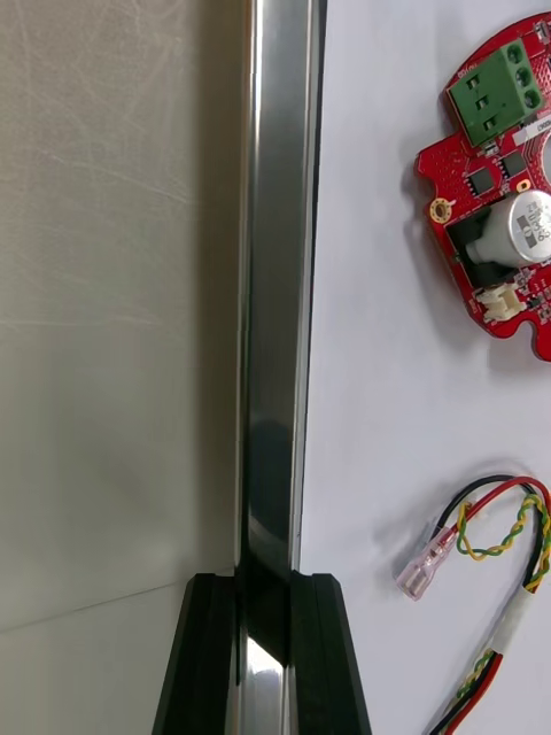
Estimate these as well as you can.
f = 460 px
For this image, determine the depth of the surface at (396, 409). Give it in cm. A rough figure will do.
Around 13 centimetres.
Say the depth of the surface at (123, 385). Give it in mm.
103 millimetres, roughly.
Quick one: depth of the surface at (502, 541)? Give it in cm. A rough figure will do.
Estimated at 15 centimetres.
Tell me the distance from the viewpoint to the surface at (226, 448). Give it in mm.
The depth is 114 millimetres.
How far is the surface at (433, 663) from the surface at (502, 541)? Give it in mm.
Close to 49 millimetres.
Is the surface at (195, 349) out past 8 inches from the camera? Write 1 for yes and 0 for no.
0
